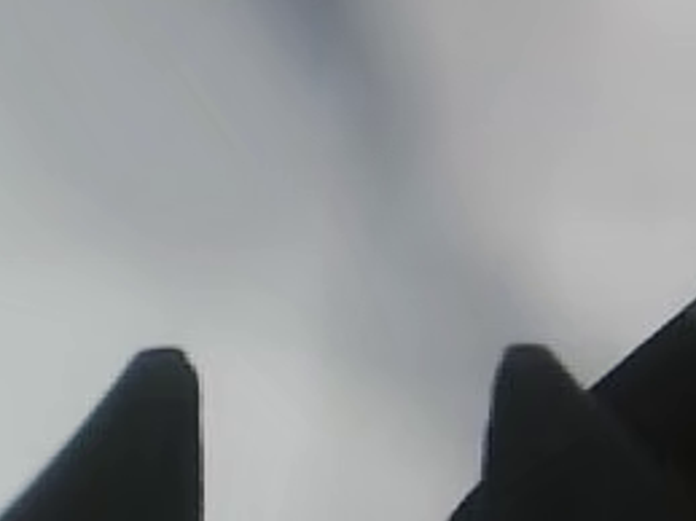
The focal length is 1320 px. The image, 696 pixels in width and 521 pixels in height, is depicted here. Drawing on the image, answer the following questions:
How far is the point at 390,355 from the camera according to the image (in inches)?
15.96

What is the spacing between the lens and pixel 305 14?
0.383 meters

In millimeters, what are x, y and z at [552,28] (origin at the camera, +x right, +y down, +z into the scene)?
(63, -71, 401)

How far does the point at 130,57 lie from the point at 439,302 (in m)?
0.119

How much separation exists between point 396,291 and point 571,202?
0.061 metres

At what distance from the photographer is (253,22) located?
0.380 m

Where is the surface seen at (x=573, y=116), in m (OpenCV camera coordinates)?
(0.070, -0.044, 0.407)

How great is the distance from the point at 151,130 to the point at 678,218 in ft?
0.550

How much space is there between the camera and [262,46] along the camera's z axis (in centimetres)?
38.1

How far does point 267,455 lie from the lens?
401 millimetres

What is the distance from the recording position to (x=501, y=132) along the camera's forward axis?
1.320ft

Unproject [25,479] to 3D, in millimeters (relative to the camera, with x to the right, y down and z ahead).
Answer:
(-92, 61, 386)

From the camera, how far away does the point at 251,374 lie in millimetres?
396

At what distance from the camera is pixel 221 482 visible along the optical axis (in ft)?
1.309

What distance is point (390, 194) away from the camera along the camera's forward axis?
15.64 inches

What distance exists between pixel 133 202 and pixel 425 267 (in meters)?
0.091

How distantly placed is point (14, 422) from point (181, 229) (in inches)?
2.81

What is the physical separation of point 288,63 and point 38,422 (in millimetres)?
125
